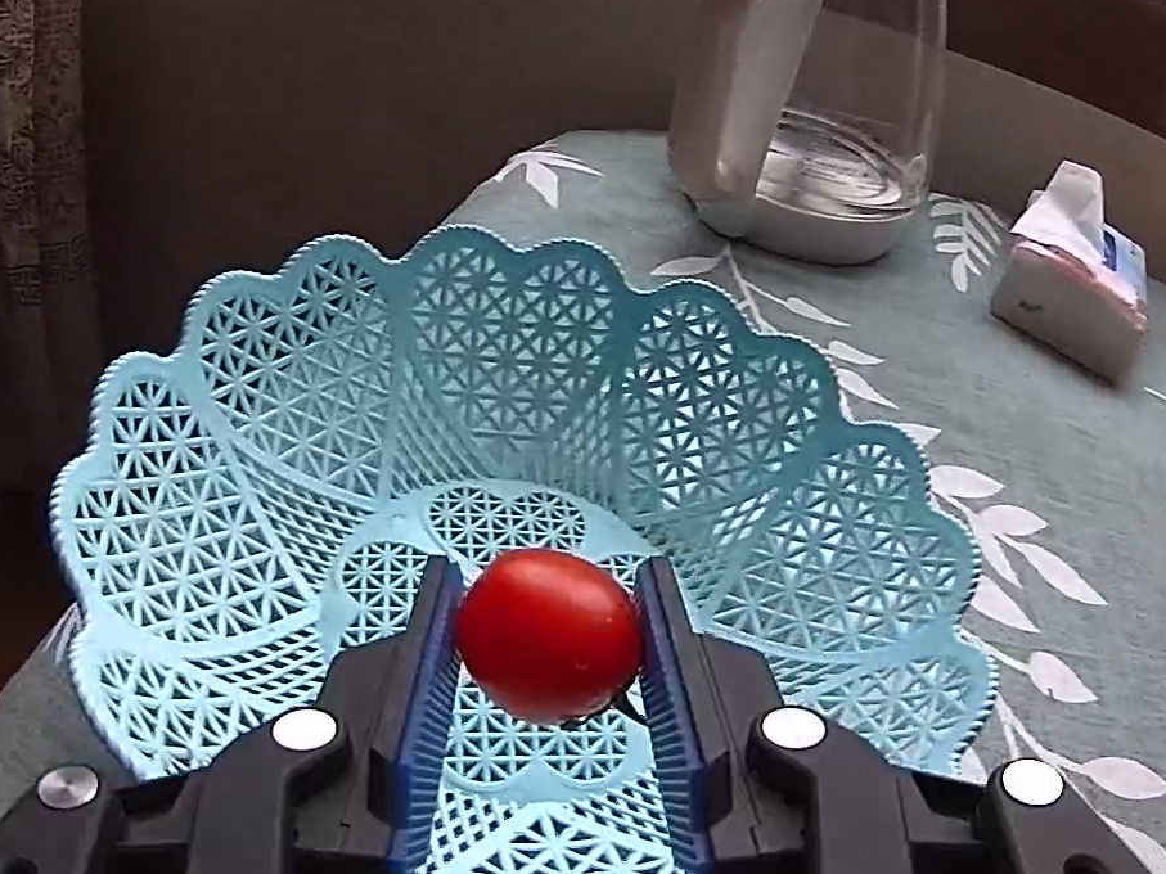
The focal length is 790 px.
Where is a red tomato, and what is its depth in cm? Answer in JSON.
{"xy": [547, 630], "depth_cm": 10.1}
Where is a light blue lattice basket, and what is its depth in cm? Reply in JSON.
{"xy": [346, 415], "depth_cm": 22.3}
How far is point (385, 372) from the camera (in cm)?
23.2
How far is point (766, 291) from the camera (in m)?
0.372
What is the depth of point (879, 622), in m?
0.192
